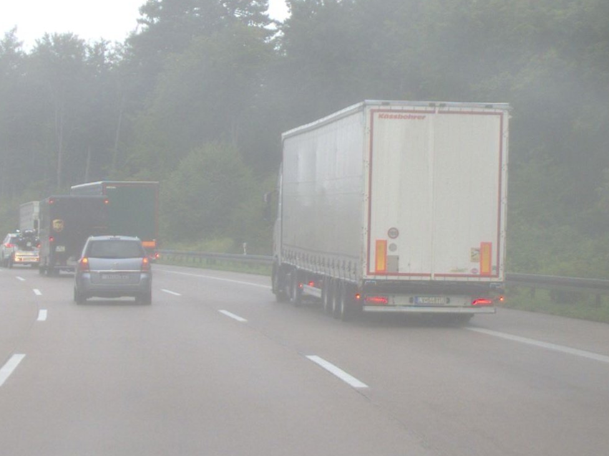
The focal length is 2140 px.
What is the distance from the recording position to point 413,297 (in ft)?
121

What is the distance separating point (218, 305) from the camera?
1440 inches

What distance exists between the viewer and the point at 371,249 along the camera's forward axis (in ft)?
120

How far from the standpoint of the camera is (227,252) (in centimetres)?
3658

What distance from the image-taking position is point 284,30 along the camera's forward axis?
121ft

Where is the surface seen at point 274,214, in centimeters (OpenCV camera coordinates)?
(-52, -23, 3669)

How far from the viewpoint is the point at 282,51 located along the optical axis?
36.6 metres

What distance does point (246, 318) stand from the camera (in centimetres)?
3660

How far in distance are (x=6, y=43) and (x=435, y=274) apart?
1072cm

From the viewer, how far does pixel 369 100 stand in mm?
36766

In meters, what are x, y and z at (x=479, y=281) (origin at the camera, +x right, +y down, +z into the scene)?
(2.99, 0.92, 36.73)

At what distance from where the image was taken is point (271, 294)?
36604 millimetres

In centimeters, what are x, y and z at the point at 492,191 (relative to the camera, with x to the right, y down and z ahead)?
(321, -62, 3673)
